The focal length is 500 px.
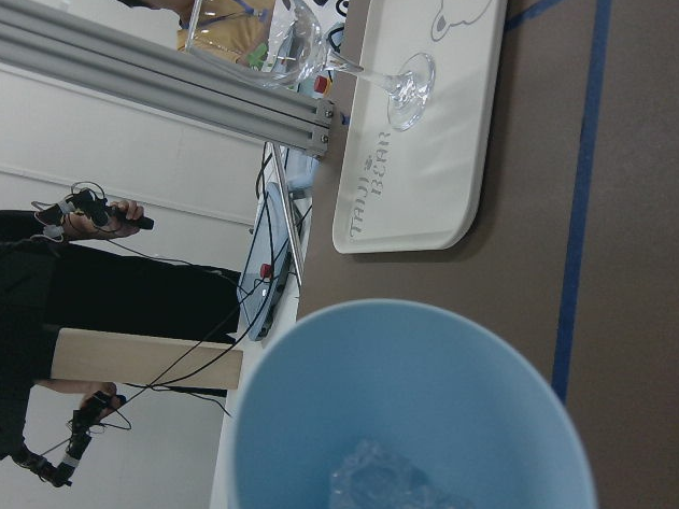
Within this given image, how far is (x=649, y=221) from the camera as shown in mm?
232

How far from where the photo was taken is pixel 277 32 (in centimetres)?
37.6

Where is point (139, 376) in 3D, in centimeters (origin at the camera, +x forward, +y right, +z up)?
(108.7, -43.4, -26.4)

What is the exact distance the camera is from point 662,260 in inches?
8.76

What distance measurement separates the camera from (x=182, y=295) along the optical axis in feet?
4.889

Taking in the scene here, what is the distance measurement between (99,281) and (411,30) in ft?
4.085

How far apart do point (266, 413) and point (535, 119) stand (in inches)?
9.62

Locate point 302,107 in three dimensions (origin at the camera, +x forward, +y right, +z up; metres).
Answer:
(0.596, -0.044, 0.176)

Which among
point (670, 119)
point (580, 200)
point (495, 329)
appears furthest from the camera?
point (495, 329)

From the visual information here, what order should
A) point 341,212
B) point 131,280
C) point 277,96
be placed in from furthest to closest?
point 131,280
point 277,96
point 341,212

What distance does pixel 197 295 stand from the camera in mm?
1505

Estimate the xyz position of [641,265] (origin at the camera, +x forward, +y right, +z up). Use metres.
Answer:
(0.231, 0.140, -0.005)

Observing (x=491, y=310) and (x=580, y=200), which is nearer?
(x=580, y=200)

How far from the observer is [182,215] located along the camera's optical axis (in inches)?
93.53

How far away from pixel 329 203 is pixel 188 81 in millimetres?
203

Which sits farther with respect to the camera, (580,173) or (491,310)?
(491,310)

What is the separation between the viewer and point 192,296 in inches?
59.02

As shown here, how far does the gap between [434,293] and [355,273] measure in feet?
0.433

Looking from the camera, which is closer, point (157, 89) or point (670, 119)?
point (670, 119)

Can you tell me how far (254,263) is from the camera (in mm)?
1103

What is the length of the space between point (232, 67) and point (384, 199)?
0.173 meters

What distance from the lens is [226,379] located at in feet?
3.798

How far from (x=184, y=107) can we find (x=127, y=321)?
3.337ft
